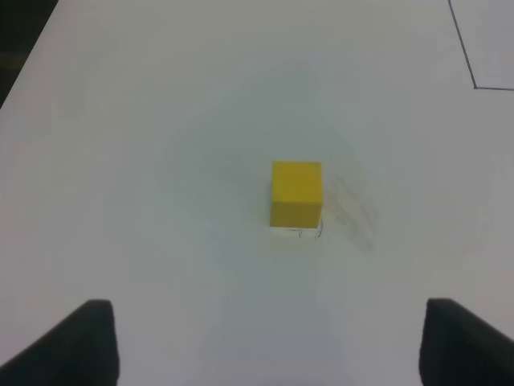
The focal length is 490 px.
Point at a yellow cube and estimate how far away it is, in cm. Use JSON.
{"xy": [297, 189], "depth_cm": 37.2}
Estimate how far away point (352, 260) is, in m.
0.386
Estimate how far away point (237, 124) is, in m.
0.467
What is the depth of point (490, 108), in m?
0.475
